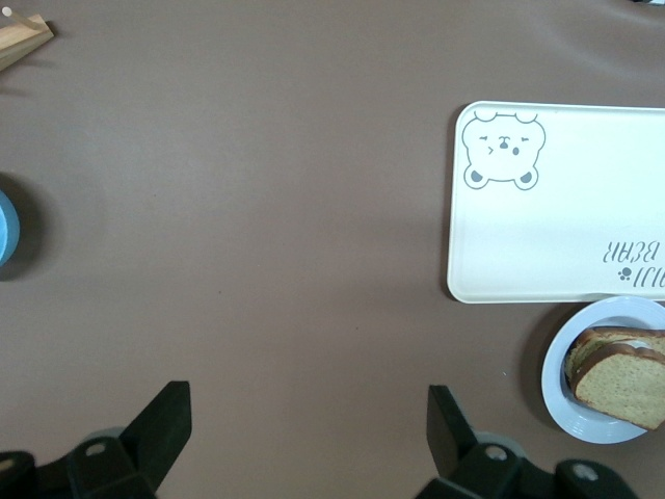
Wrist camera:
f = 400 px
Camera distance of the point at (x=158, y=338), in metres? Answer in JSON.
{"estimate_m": 0.532}
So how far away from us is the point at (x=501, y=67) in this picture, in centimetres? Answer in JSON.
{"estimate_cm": 52.0}
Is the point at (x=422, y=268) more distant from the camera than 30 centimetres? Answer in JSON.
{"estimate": true}
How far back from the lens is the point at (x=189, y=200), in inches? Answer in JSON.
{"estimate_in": 20.1}
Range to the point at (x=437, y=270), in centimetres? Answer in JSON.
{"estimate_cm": 55.2}
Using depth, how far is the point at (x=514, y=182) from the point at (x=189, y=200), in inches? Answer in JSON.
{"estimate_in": 16.9}
